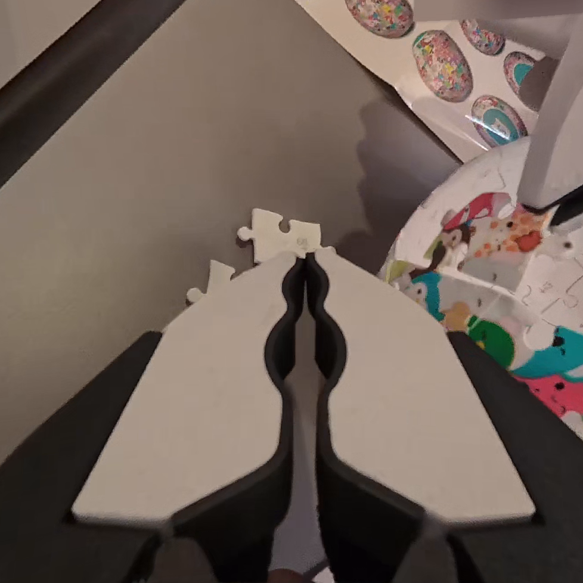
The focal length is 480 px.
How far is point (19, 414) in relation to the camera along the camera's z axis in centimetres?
15.1

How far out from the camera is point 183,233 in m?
0.188

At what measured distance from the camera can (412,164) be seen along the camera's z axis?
246 mm

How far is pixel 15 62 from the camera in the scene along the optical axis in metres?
0.182

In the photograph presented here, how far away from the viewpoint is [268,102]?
222 millimetres

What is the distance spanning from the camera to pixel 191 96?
0.680 feet

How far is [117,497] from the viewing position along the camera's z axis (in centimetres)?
6.6

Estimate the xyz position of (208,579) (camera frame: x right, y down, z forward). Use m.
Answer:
(-0.009, 0.033, 0.056)

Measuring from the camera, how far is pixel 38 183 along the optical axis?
6.81 inches

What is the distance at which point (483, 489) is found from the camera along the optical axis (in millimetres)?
65
